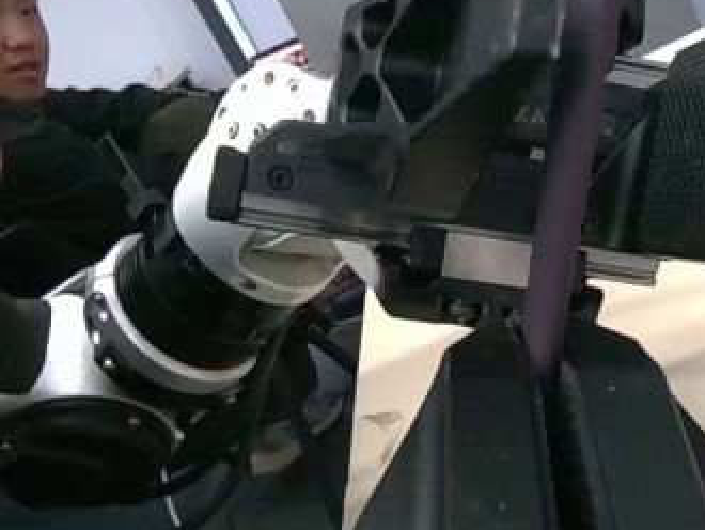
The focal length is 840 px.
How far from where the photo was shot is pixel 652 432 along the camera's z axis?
0.067 m

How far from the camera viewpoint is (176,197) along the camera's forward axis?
0.277m

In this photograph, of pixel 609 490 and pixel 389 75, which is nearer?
pixel 609 490

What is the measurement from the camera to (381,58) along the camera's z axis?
11.2 centimetres

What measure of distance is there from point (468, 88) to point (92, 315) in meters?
0.241

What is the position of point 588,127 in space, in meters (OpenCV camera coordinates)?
(0.022, -0.013, 0.076)

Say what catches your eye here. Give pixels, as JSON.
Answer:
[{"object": "purple strap", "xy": [582, 67]}]

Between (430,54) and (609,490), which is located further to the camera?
(430,54)

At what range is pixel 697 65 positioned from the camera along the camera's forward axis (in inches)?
4.45

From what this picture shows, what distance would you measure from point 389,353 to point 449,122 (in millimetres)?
361

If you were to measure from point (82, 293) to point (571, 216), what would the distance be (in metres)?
0.267

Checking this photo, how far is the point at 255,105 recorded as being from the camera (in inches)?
10.16

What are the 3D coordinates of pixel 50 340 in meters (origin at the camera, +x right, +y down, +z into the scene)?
(-0.106, 0.027, 0.308)

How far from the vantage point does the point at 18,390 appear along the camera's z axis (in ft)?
0.975

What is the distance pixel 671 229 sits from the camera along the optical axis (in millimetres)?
111

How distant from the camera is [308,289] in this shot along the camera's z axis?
0.274 metres

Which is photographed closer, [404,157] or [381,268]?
[404,157]

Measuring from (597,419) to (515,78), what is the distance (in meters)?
0.033
